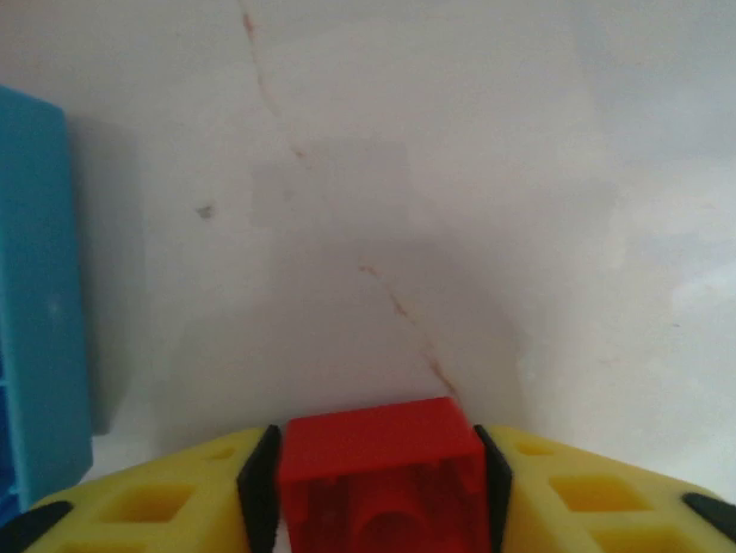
- What is the distance between the camera and the red lego @ 379,478, in inches?
= 2.9
- Estimate, in the real 3D scene, the distance from the red lego @ 379,478 to the point at 41,265. [inches]
= 2.5
- For this image, determine the depth of the point at 232,31. [inches]
= 3.2
- Find the distance between the point at 562,56 and the camera. [inches]
= 3.4
- which is nearer, the point at 41,265 or the point at 586,348
= point at 41,265
- Depth estimate for the point at 459,243, please. [inches]
= 3.6
